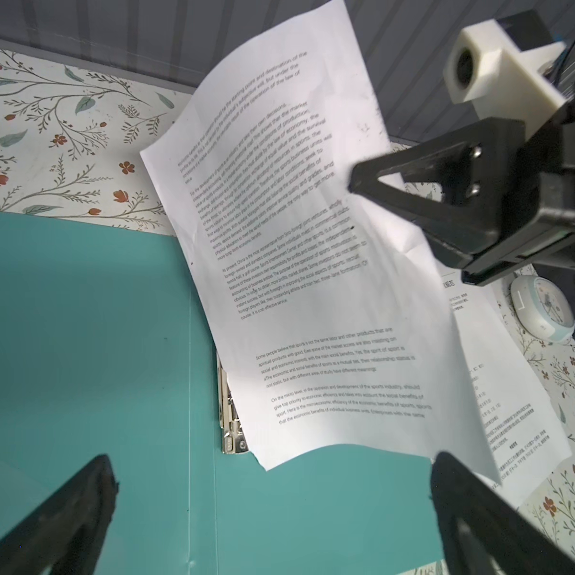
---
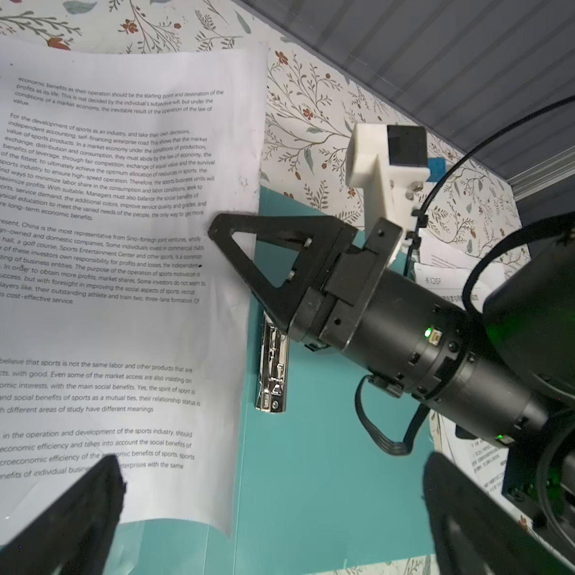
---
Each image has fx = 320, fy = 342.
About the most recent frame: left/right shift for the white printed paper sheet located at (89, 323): left 12.0 cm
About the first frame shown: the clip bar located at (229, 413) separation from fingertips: 20.3 cm
